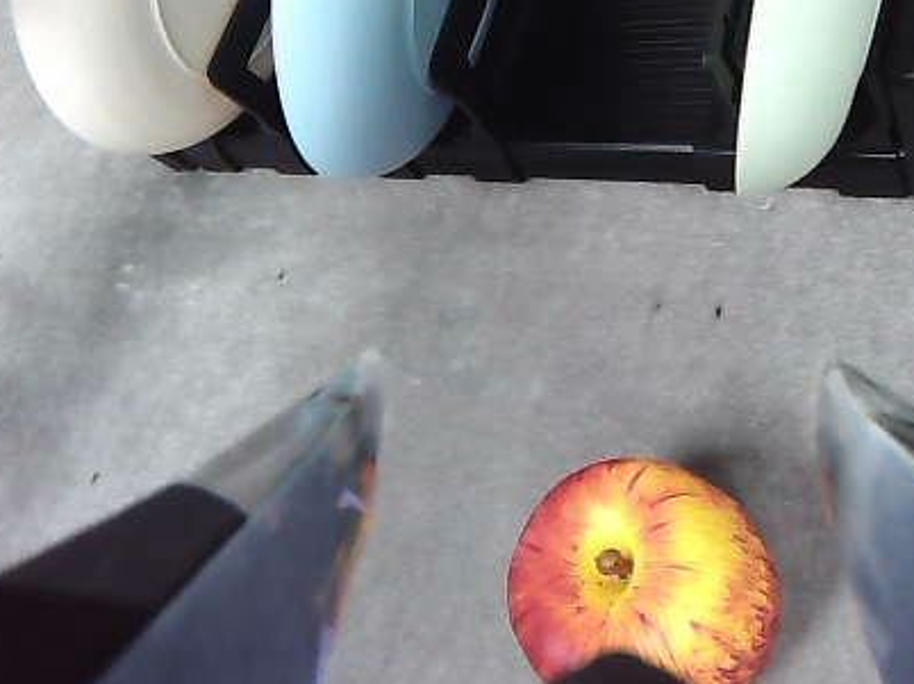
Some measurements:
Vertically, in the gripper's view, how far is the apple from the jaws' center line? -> 11.8 centimetres down in the wrist view.
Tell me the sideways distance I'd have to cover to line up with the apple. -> Around 1.1 centimetres to the right.
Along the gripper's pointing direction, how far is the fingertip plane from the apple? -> I'd say 10.0 centimetres.
